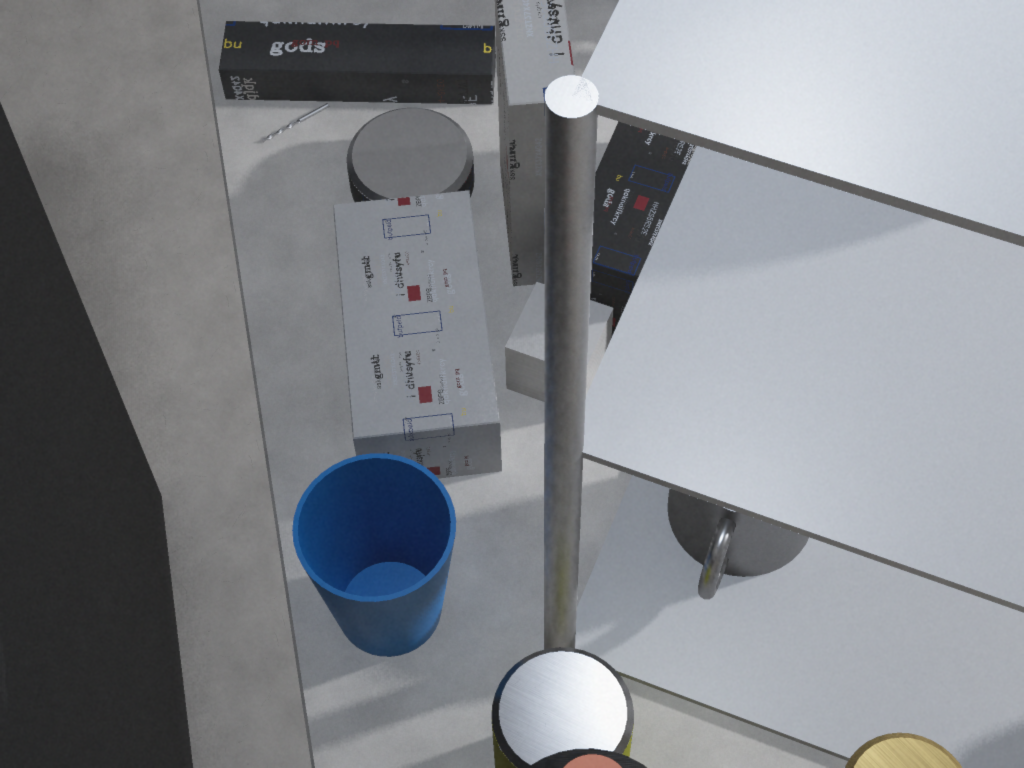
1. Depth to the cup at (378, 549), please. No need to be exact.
about 42 in
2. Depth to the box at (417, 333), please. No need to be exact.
about 43 in
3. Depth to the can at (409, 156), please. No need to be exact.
about 47 in
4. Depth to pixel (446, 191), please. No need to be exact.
about 47 in
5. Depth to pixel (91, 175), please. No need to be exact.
about 95 in
